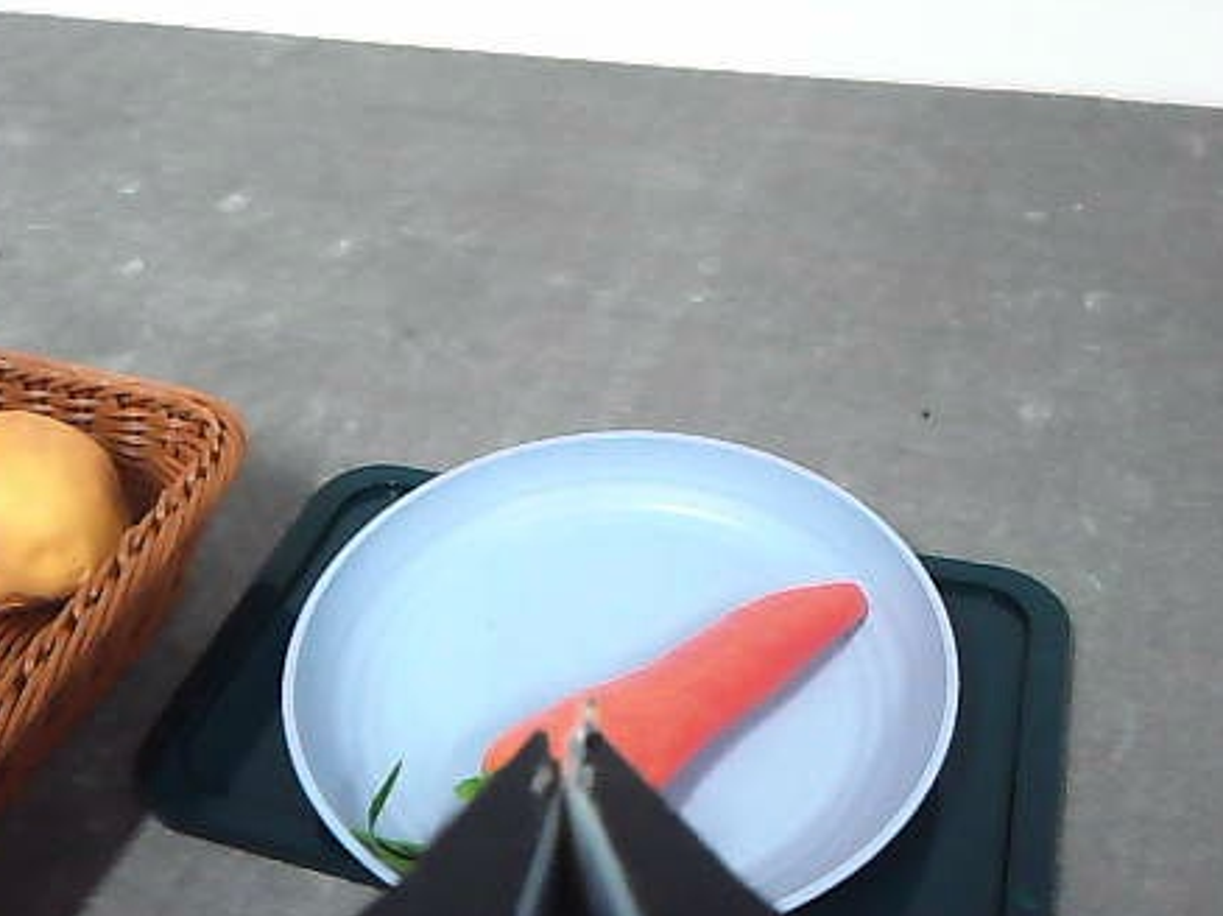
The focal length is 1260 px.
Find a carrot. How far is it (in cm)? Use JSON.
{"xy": [696, 680], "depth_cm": 35.2}
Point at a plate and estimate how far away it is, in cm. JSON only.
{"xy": [490, 582], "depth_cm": 41.9}
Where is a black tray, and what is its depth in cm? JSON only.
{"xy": [1001, 777], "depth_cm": 36.1}
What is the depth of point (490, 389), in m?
0.520
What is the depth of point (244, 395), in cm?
52.8
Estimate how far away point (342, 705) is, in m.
0.378
